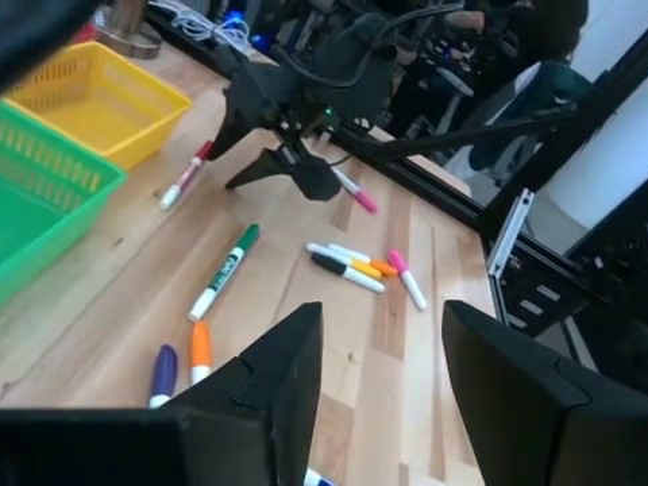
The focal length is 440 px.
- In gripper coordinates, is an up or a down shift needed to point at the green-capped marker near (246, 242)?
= down
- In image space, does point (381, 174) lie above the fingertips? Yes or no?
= Yes
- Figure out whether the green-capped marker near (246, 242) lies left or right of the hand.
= left
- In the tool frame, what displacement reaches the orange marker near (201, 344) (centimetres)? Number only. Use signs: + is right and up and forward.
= [-11, -11, 17]
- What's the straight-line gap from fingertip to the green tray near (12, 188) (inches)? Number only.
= 13
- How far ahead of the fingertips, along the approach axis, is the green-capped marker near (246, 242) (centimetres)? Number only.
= 29
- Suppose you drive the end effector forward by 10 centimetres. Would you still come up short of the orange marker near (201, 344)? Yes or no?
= Yes
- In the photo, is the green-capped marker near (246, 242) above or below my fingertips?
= Above
